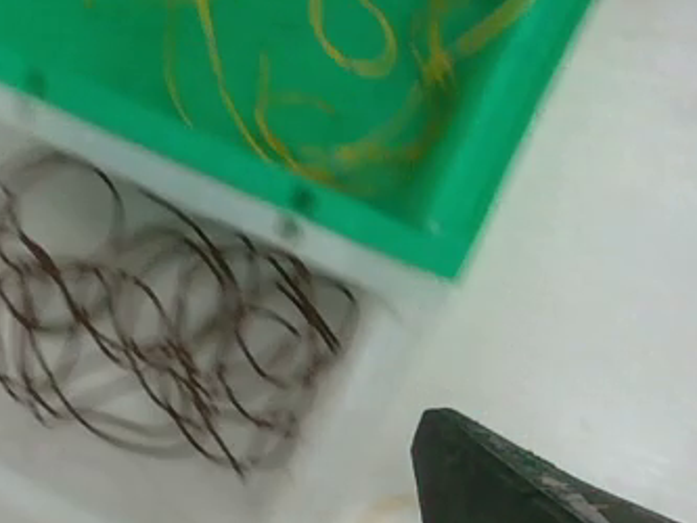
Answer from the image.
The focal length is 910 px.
Question: Compare the depth of pixel (482, 105) and pixel (222, 465). Which is farther?
Answer: pixel (222, 465)

Question: What depth would a depth sensor at the camera report for pixel (645, 352) in centimeters? Round it.
Answer: 35

Question: What is the distance between the camera and pixel (409, 174) in centimeters? Round it.
Answer: 33

Question: I need the actual distance from pixel (482, 105) to pixel (354, 339), not the on-screen one. I need it in centimeters. Round it.
Answer: 9

